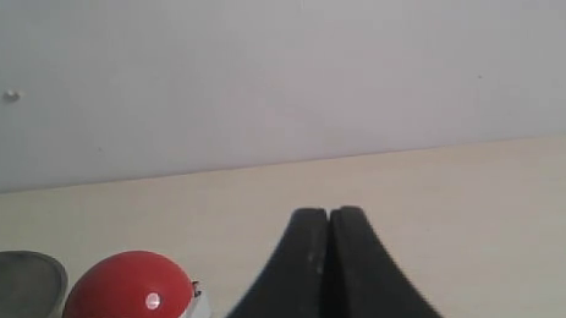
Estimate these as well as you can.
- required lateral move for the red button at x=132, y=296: Left
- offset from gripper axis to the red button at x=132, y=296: 5 inches to the left, 8 inches down
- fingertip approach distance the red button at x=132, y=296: 9 inches
